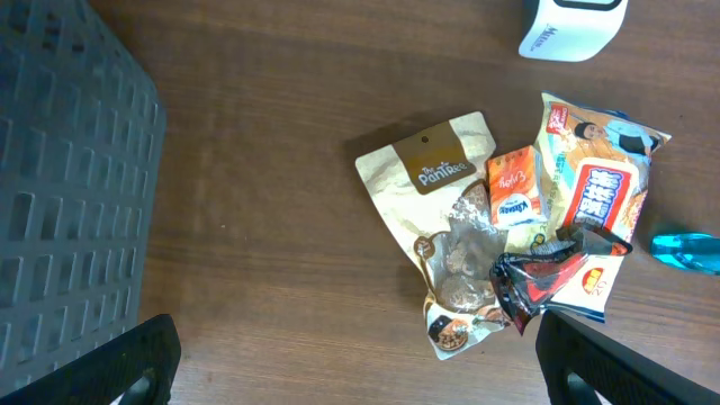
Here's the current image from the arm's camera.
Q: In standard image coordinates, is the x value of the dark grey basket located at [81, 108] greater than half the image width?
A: no
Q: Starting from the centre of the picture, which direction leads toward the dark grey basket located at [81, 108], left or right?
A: left
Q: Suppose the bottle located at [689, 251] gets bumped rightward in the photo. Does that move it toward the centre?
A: no
